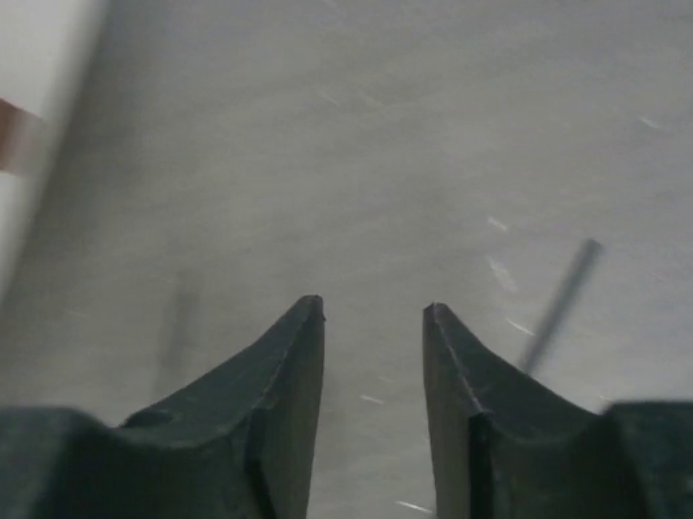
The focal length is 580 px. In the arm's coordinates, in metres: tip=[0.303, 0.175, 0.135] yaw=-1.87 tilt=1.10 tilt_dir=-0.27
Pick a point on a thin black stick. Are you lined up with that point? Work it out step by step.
Thin black stick: pixel (587, 256)
Going straight down, the gripper lands at: (390, 344)
Offset right in the picture ≈ 0.096 m
Offset up in the picture ≈ 0.042 m
Picture right, in the arm's axes = (cos(yaw), sin(yaw)) = (cos(-1.87), sin(-1.87)) = (-0.295, -0.956)
Picture up, in the arm's axes = (-sin(yaw), cos(yaw)) = (0.956, -0.295)
Move = offset right × picture right + offset up × picture up = 0.096 × (-0.295, -0.956) + 0.042 × (0.956, -0.295) = (0.012, -0.104) m
New position = tip + move = (0.303, 0.175) + (0.012, -0.104) = (0.315, 0.071) m
Length of the move = √(0.012² + (-0.104)²) = 0.105 m
Lined up (within 0.02 m)? 0.105 ≥ 0.02, so no
